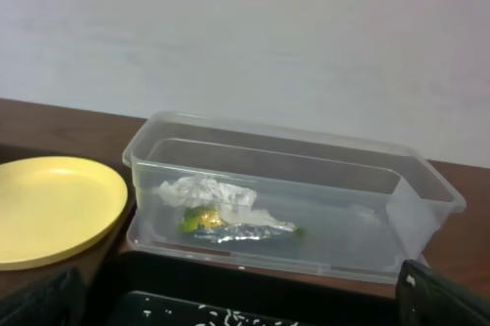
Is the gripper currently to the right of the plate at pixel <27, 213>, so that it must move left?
yes
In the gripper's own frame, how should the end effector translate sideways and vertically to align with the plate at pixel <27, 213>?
228 mm left, 111 mm down
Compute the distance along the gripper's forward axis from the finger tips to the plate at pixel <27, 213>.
222 mm
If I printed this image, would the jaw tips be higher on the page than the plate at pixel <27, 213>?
no
